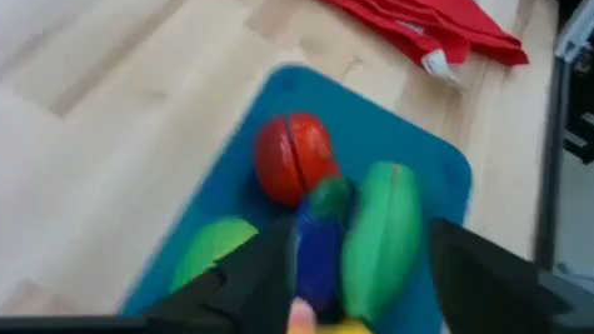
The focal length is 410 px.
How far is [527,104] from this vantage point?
0.383m

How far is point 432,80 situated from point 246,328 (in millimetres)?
334

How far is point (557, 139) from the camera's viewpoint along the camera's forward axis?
0.357 meters

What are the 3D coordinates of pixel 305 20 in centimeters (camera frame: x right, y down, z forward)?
(0.8, -12.6, 34.6)

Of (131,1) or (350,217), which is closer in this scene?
(350,217)

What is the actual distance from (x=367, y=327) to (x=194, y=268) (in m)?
0.098

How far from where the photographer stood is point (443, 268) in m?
0.092

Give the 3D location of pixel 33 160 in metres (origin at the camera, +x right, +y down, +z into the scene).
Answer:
(-0.146, -0.004, 0.234)

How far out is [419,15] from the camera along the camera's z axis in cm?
36.3

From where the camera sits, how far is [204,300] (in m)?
0.064

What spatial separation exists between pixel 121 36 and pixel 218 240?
6.92 inches

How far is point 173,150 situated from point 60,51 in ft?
0.315

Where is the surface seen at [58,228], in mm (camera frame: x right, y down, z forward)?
(-128, 33, 226)

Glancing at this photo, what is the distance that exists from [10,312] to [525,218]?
0.341 m

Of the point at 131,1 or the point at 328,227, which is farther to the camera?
the point at 131,1

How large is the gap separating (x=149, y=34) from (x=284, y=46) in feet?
0.329

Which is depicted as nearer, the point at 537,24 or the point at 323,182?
the point at 323,182

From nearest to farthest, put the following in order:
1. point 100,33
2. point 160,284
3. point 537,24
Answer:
point 160,284 < point 100,33 < point 537,24

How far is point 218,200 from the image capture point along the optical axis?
8.99 inches

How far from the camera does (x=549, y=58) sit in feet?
1.399

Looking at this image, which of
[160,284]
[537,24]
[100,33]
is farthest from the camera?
[537,24]

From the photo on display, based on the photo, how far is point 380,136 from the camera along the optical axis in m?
0.261

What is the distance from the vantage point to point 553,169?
1.123 ft
